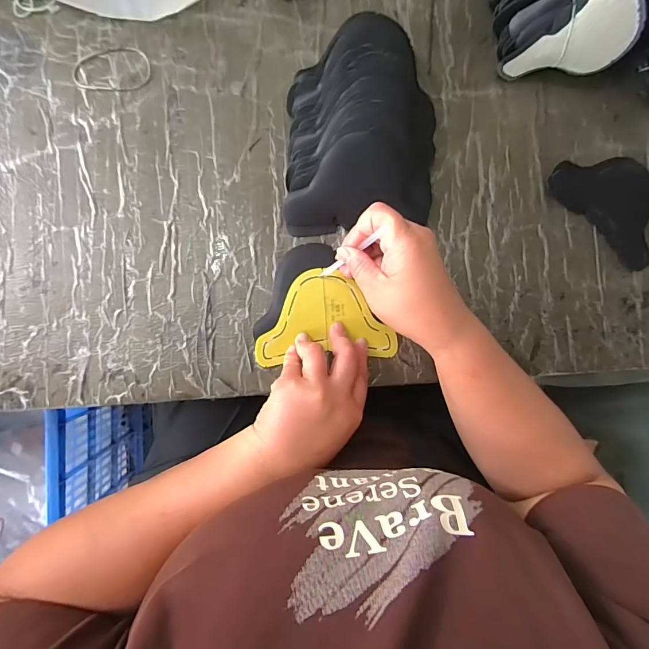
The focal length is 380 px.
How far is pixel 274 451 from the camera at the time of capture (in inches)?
11.86

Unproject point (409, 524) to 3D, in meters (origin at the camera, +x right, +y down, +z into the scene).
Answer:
(0.055, 0.129, 0.246)

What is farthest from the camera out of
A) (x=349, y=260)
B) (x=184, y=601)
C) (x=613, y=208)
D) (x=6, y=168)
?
(x=613, y=208)

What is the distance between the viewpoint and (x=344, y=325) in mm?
375

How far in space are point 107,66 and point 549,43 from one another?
42.7cm

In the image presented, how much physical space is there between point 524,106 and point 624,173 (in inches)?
5.12

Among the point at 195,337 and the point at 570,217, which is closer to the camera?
the point at 195,337

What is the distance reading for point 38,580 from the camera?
25.7cm

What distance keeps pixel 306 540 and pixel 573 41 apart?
0.49m

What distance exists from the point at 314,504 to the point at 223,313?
0.19 metres

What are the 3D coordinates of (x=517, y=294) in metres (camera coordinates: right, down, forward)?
(0.204, -0.032, 0.400)

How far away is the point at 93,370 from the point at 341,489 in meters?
0.25

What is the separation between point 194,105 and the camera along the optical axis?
374 mm

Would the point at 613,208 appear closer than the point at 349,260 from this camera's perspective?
No

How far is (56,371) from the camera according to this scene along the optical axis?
34.6 cm

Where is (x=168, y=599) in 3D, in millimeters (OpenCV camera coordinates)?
(-86, 153, 210)

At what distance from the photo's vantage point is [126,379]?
35.3 centimetres

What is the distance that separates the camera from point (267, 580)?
0.21 metres

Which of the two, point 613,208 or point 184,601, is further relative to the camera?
point 613,208

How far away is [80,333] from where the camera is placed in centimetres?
35.2

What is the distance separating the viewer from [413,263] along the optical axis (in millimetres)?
280

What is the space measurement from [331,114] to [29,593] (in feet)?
1.44

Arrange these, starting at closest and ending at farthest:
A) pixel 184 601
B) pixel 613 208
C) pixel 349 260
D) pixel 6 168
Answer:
pixel 184 601
pixel 349 260
pixel 6 168
pixel 613 208
